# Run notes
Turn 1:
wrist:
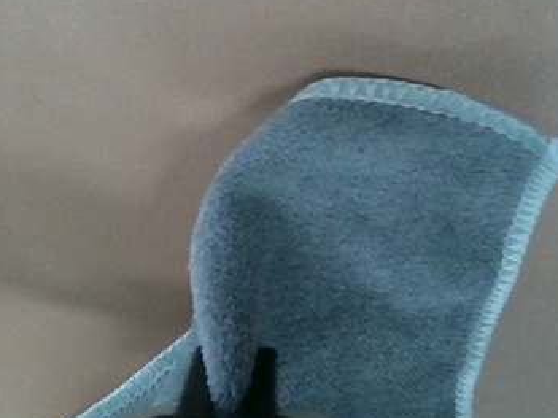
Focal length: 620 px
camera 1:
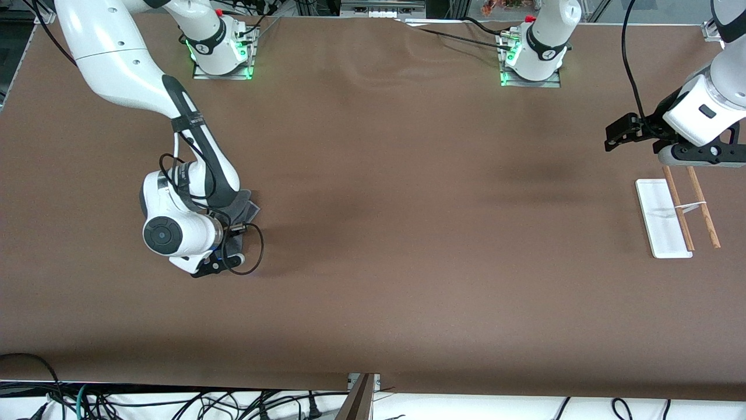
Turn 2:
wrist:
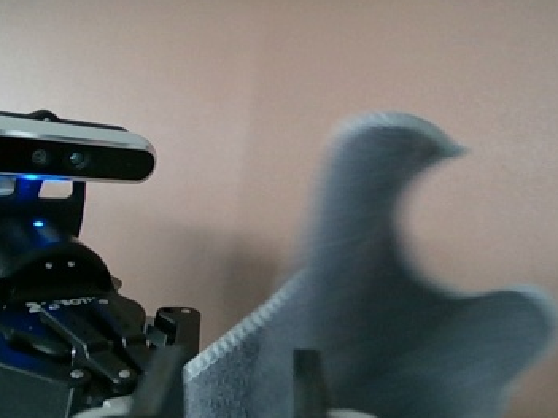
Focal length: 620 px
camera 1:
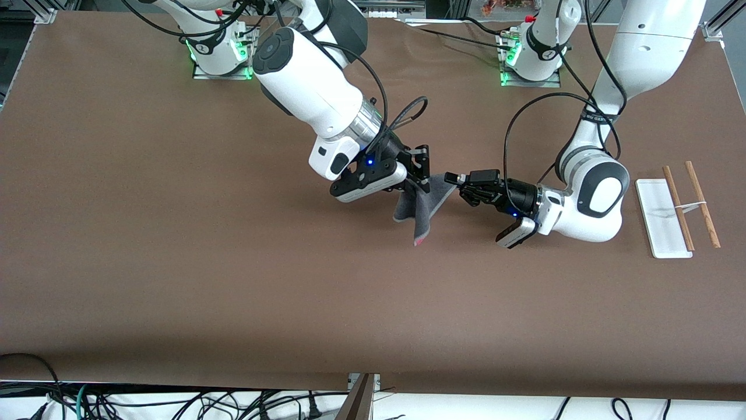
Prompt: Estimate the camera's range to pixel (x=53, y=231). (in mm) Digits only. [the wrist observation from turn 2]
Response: 318

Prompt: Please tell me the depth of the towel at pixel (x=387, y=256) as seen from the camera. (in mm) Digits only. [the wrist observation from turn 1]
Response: 176

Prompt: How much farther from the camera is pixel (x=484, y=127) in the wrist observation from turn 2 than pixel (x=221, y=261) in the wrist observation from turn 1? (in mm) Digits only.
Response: 374

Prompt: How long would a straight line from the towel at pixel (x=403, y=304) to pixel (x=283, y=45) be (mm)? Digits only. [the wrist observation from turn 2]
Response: 497

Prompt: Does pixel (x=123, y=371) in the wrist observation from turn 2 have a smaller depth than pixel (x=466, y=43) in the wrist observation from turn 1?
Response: no

